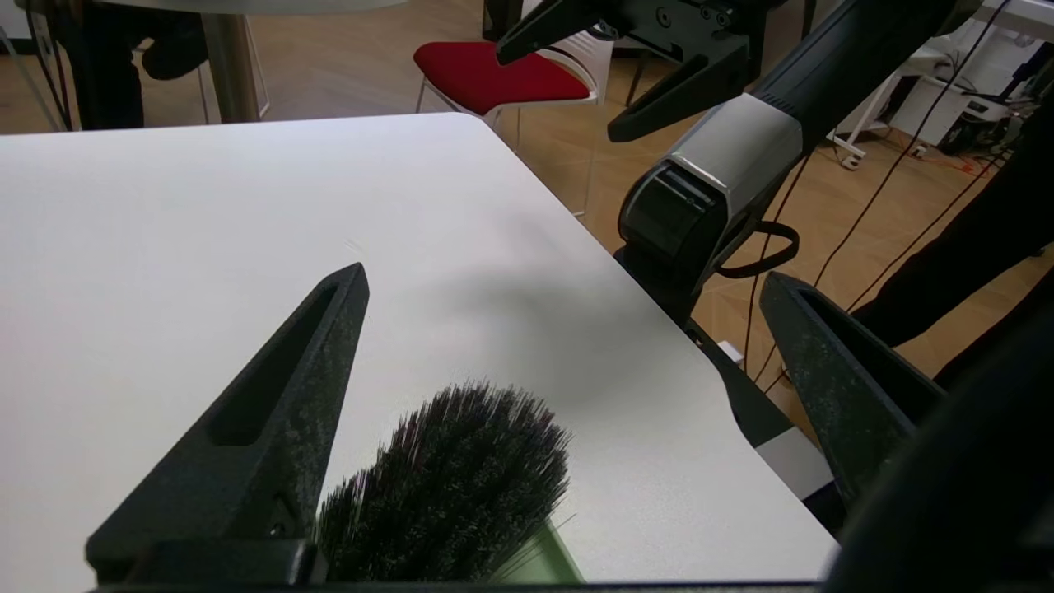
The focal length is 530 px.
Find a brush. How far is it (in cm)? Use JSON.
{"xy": [433, 515], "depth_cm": 17.4}
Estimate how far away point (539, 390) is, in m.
0.317
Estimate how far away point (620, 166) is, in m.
2.023
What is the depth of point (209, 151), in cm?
43.8
